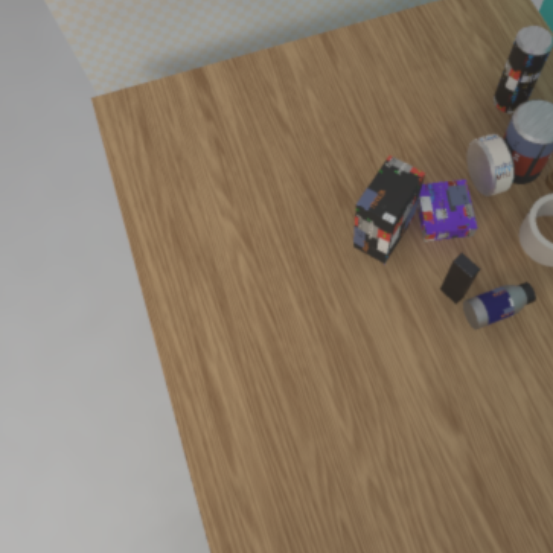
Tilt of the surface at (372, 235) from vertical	0 degrees
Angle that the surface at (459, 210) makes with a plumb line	90 degrees
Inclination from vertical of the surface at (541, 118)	90 degrees
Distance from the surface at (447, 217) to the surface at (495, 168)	9 cm
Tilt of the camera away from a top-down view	24 degrees
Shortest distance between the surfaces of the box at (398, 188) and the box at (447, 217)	1 cm
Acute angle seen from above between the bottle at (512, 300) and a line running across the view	19 degrees
